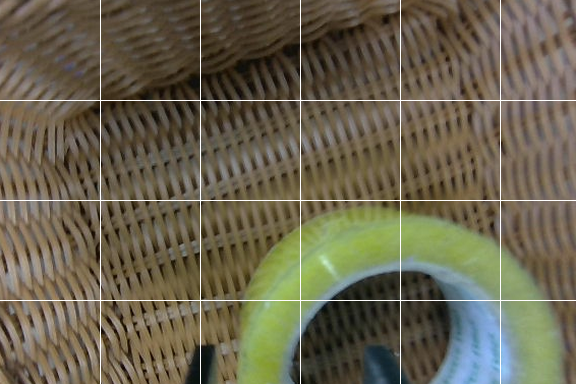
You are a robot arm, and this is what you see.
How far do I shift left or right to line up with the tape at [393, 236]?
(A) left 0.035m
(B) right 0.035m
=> B
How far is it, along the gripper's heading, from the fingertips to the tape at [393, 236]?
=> 0.005m
